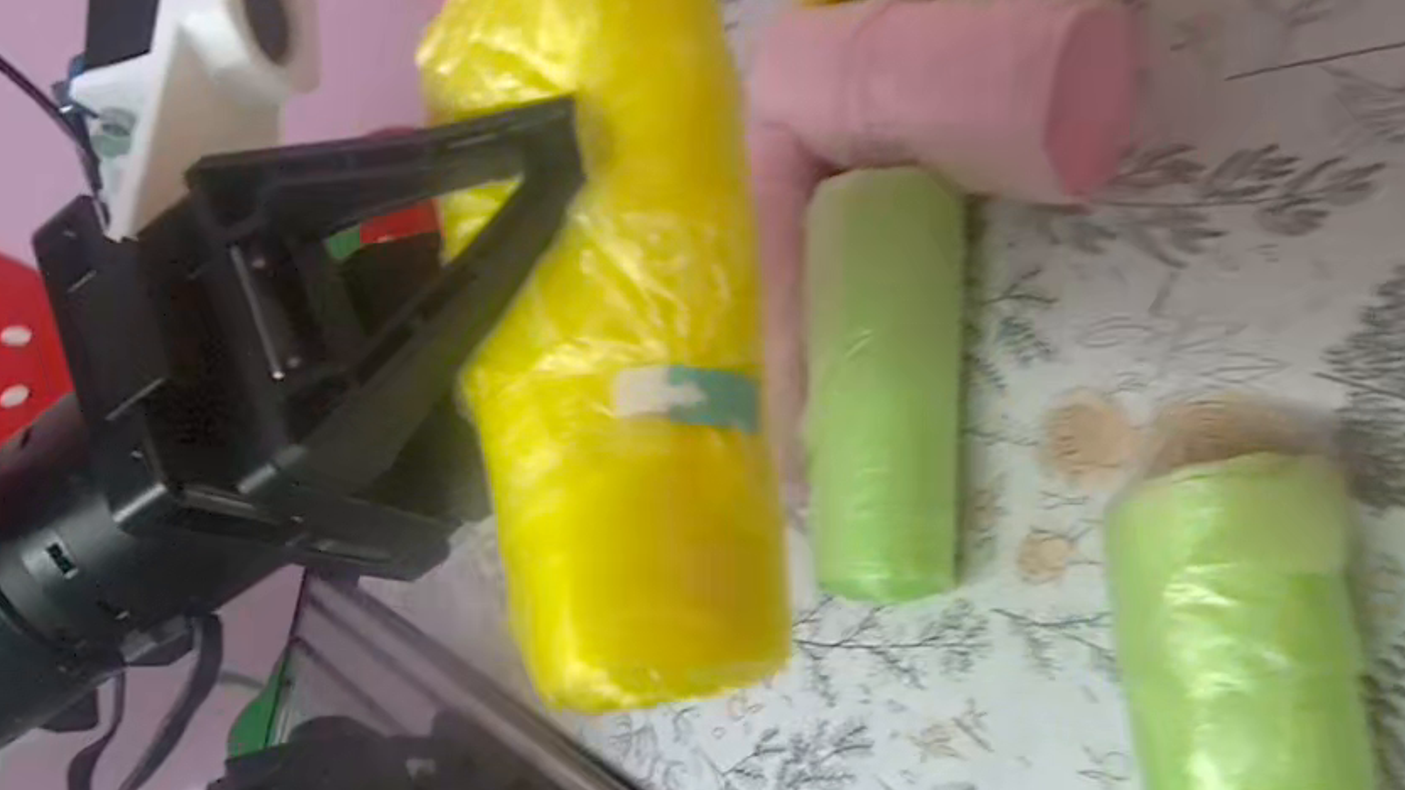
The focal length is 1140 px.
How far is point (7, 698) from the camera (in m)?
0.249
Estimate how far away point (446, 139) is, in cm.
21.3
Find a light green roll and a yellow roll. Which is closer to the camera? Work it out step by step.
Light green roll: pixel (1221, 535), depth ≈ 28.5 cm
Yellow roll: pixel (613, 389), depth ≈ 19.9 cm
Compare the depths: 19.9 < 28.5
Answer: yellow roll
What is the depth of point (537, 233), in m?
0.207
